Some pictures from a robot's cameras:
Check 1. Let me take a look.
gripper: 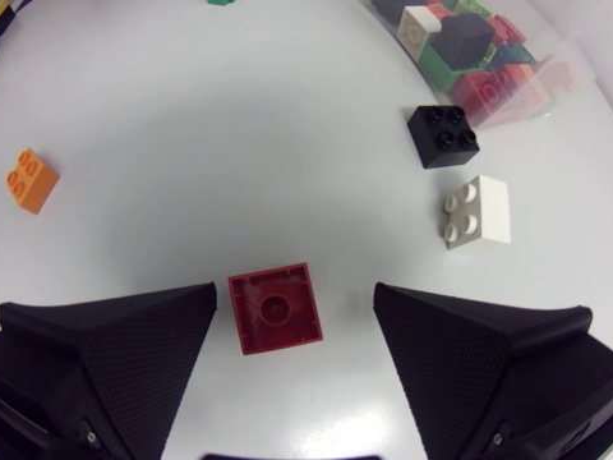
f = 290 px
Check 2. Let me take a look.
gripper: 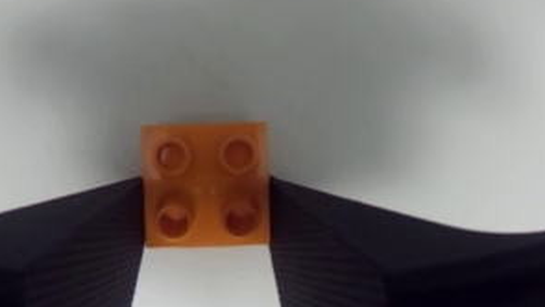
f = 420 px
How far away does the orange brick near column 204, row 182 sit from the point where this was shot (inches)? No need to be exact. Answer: 4
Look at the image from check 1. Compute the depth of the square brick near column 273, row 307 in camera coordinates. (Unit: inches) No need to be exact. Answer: 4
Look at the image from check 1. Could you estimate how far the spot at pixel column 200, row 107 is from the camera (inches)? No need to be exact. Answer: 6
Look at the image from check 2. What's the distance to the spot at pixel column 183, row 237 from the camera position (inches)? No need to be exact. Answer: 4
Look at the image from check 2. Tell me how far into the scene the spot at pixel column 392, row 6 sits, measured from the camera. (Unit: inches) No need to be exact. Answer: 5
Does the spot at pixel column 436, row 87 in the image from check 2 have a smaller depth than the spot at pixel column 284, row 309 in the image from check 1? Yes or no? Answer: No
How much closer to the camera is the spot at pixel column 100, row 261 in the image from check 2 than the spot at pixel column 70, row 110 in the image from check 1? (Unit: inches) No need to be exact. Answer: 3
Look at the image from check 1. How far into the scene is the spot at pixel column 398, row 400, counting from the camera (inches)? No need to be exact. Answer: 5
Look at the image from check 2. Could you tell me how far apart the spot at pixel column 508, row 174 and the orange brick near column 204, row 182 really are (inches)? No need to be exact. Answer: 4
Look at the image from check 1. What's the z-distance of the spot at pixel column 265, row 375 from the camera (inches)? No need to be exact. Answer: 5
